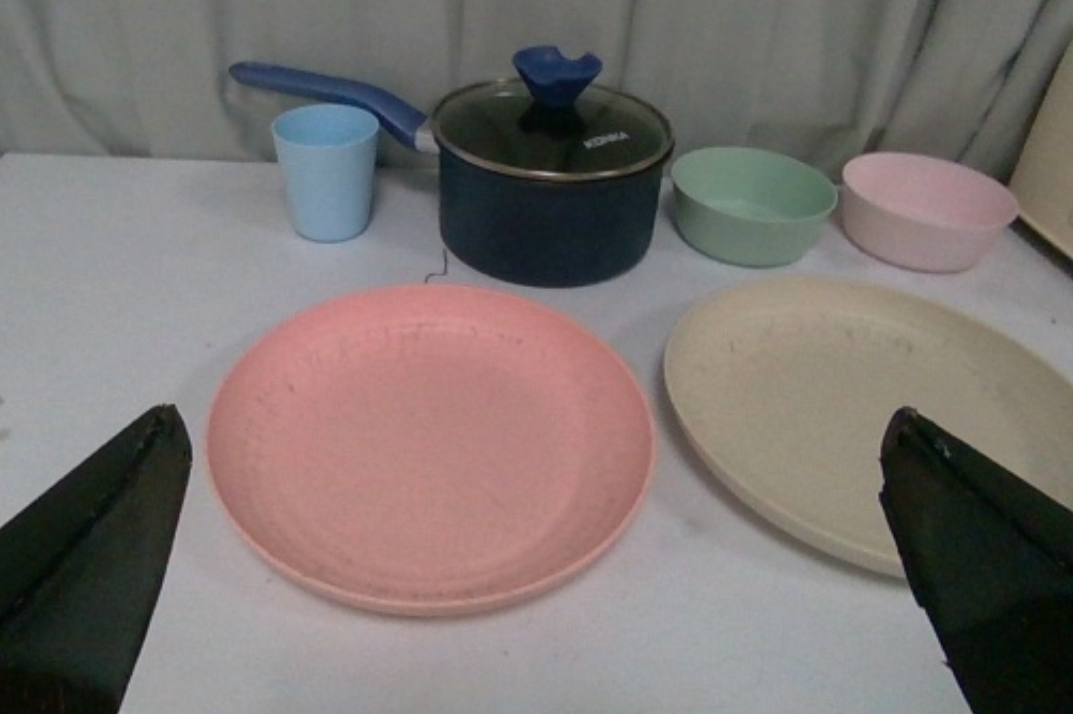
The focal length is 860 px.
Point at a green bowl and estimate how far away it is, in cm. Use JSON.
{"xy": [774, 195], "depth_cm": 67.6}
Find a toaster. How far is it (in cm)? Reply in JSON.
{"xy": [1069, 169], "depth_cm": 61.5}
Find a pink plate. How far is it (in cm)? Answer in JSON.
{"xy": [428, 447], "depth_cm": 45.5}
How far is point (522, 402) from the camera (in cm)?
48.9
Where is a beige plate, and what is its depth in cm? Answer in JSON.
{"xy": [789, 370], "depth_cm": 50.7}
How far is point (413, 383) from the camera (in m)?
0.501
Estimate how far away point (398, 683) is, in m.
0.344
